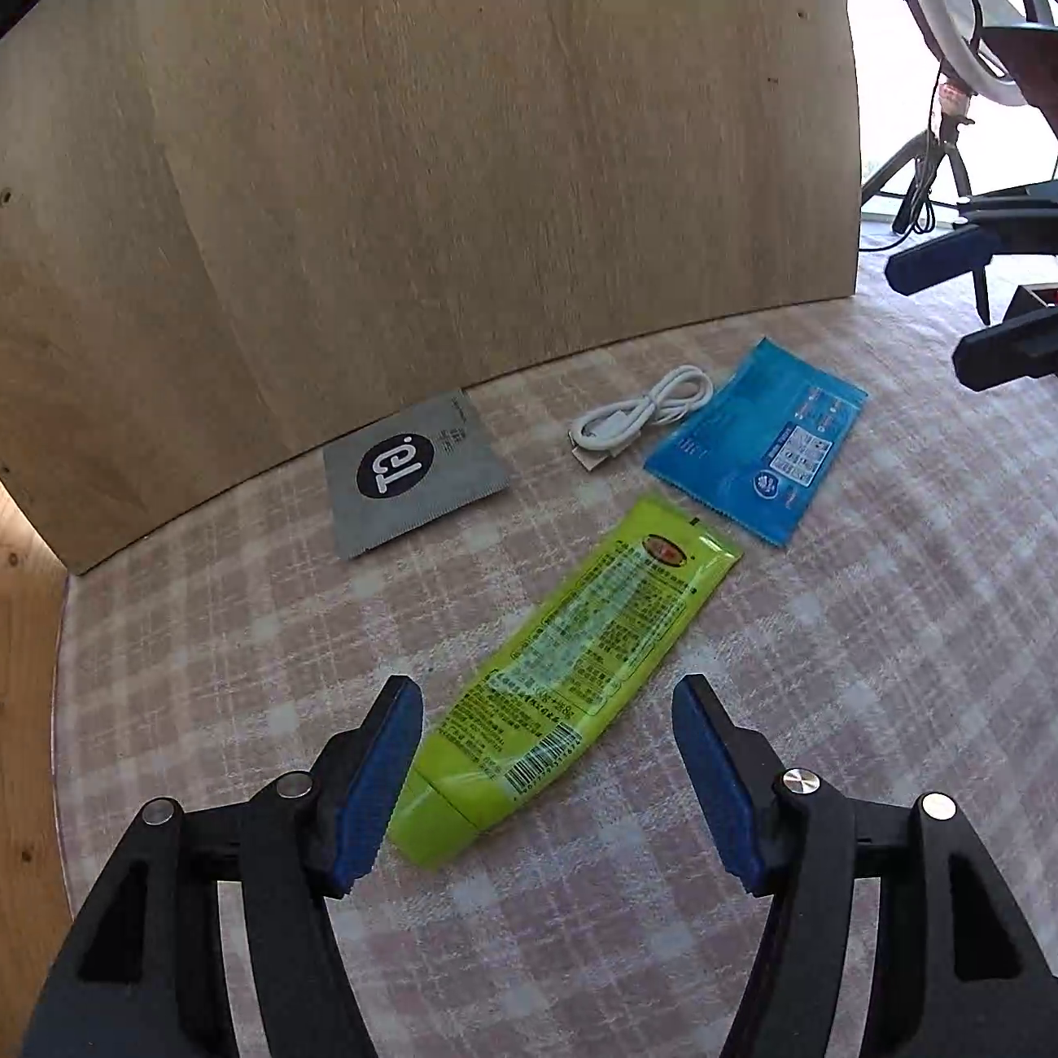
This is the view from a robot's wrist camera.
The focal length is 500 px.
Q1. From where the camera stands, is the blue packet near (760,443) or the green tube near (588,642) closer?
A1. For the blue packet near (760,443) versus the green tube near (588,642), closer to the camera is the green tube.

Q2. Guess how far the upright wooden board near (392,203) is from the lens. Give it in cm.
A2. The upright wooden board near (392,203) lies at roughly 16 cm from the camera.

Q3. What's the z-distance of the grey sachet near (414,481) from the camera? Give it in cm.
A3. From the viewpoint of this photo, the grey sachet near (414,481) is 20 cm away.

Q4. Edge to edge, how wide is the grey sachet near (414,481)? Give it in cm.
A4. A gripper closing on the grey sachet near (414,481) needs an opening of about 8 cm.

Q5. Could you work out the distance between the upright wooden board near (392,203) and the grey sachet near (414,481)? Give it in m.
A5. The real-world distance between the upright wooden board near (392,203) and the grey sachet near (414,481) is approximately 0.12 m.

